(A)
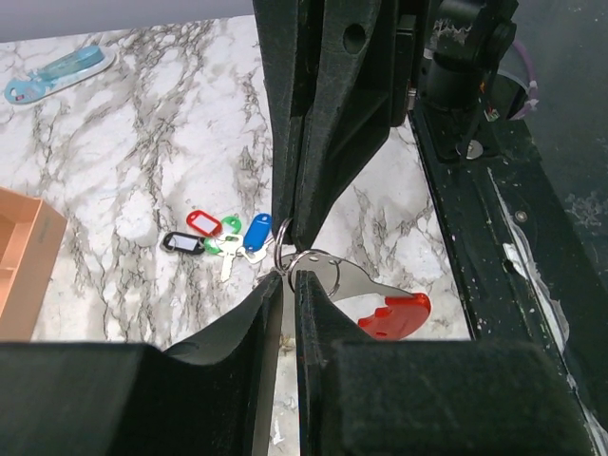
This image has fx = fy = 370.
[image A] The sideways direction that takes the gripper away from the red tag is right.
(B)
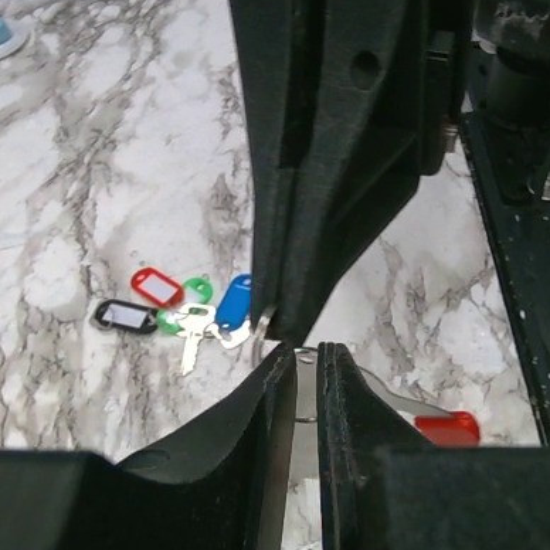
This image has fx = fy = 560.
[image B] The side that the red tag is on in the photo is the left.
